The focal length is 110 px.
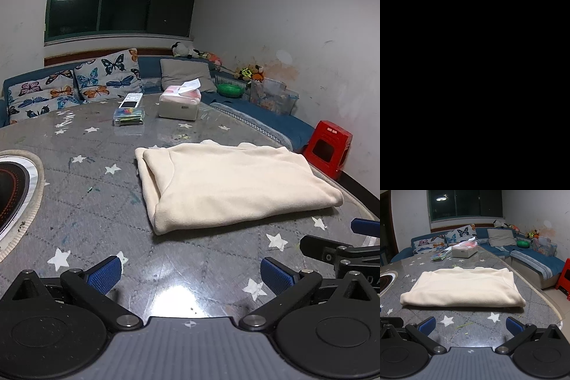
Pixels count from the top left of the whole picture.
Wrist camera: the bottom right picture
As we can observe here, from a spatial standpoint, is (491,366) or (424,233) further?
(424,233)

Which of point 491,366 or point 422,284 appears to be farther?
point 422,284

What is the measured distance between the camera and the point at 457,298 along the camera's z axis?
0.686 feet

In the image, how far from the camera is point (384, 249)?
2570mm

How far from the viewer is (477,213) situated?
101.68 inches

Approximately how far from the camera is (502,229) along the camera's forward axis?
7.018 ft

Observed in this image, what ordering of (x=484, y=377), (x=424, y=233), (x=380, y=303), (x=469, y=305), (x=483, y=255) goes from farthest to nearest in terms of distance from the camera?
(x=424, y=233) → (x=483, y=255) → (x=380, y=303) → (x=469, y=305) → (x=484, y=377)

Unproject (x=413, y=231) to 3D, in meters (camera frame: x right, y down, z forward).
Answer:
(-1.231, -1.118, 1.763)

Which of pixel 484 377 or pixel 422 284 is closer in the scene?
pixel 484 377

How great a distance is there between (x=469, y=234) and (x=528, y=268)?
1.261m

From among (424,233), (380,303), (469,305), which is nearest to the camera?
(469,305)

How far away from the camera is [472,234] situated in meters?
1.971

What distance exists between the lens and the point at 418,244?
1.751 metres

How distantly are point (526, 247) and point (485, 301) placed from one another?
82.89 inches

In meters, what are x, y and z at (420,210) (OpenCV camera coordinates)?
(-1.061, -1.526, 1.596)

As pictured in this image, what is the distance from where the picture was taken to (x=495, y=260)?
451 millimetres

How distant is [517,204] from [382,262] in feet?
13.566

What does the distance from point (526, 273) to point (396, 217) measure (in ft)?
8.668

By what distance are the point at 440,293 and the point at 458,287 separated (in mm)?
43

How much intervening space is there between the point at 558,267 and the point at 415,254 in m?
2.287

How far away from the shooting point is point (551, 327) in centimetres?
7.0

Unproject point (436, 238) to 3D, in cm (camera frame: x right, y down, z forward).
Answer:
(-71.7, -89.8, 183.2)

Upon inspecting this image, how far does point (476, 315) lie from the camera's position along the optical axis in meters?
0.203
